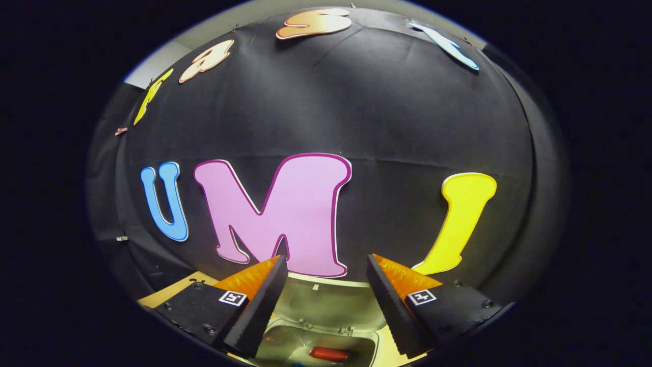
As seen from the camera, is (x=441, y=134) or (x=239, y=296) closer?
(x=239, y=296)

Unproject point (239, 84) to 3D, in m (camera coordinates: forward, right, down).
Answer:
(0.240, -0.186, -0.253)

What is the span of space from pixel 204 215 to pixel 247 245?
146 mm

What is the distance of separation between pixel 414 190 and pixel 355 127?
0.151m

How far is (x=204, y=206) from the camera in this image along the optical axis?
30.8 cm

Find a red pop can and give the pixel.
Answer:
[330,354]

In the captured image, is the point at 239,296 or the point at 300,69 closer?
the point at 239,296

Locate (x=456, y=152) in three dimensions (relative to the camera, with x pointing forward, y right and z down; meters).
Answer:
(0.213, 0.231, -0.074)

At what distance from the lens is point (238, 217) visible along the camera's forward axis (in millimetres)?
299

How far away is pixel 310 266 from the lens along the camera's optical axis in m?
0.308

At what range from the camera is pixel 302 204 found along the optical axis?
0.273 m

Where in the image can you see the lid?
(326, 300)

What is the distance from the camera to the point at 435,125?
21.1 centimetres

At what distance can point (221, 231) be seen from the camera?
31.8 centimetres

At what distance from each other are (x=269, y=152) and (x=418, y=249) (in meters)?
0.352

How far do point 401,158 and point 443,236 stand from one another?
0.657 ft

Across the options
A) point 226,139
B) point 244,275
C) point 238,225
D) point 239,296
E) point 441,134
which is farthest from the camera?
point 238,225

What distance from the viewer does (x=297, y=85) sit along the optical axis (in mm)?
232

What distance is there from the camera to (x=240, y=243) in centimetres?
32.0
